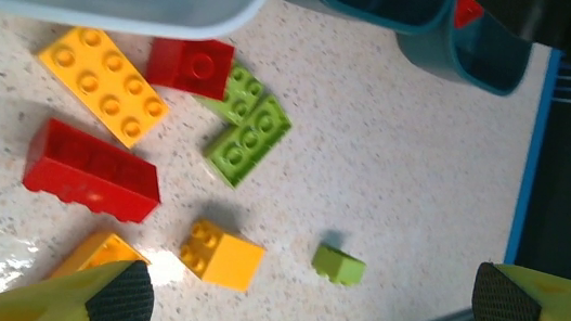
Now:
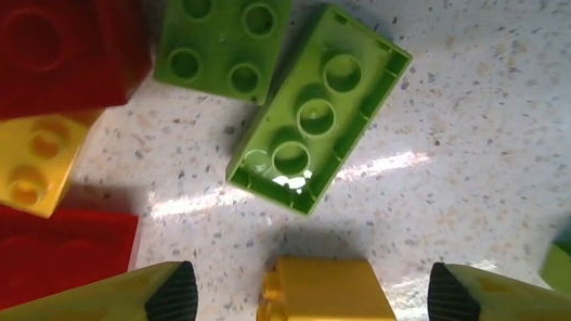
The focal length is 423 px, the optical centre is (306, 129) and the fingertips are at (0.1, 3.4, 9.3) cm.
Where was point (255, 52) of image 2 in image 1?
[248, 101]
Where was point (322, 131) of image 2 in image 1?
[251, 148]
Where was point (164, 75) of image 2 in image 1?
[221, 97]
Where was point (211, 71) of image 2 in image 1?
[228, 103]
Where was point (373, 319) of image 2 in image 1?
[255, 247]
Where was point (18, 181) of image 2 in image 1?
[131, 123]
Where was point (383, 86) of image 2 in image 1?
[278, 135]
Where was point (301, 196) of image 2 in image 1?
[233, 179]
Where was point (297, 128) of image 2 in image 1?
[241, 144]
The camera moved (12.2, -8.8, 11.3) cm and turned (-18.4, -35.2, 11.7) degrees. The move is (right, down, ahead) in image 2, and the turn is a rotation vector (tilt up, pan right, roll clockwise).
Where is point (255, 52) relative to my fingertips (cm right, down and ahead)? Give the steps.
Match in image 1: (248, 101)
Lens distortion: small
Without the rotation = (248, 101) rotated by (18.4, 35.2, -11.7) degrees = (510, -75)
Shift in x = 510 - 255 = 255 px
Pixels from centre = 510 - 306 = 204 px
Depth = (focal length × move right - pixels from centre × move ahead) / shift = (423 × 12.2 - 204 × 11.3) / 255 = (5160.6 - 2305.2) / 255 = 2855.4 / 255 = 11.2 cm
Right of the camera = (x - centre x) × depth / focal length = (255 - 306) × 11.2 / 423 = -1.4 cm
Down from the camera = (y - centre y) × depth / focal length = (52 - 129) × 11.2 / 423 = -2.0 cm
Offset = (right, down, depth) - fingertips = (-1.4, -2.0, 11.2) - (0.1, 3.4, 9.3) = (-1.5, -5.4, 1.9) cm
Between the fingers? no
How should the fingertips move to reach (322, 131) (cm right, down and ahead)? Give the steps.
Match in image 1: (251, 148)
Lens distortion: small
Without the rotation = (251, 148) rotated by (18.4, 35.2, -11.7) degrees = (523, -19)
Shift in x = 523 - 322 = 201 px
Pixels from centre = 523 - 306 = 217 px
Depth = (focal length × move right - pixels from centre × move ahead) / shift = (423 × 12.2 - 217 × 11.3) / 201 = (5160.6 - 2452.1) / 201 = 2708.5 / 201 = 13.5 cm
Right of the camera = (x - centre x) × depth / focal length = (322 - 306) × 13.5 / 423 = 0.5 cm
Down from the camera = (y - centre y) × depth / focal length = (131 - 129) × 13.5 / 423 = 0.1 cm
Offset = (right, down, depth) - fingertips = (0.5, 0.1, 13.5) - (0.1, 3.4, 9.3) = (0.4, -3.3, 4.2) cm
Between the fingers? no
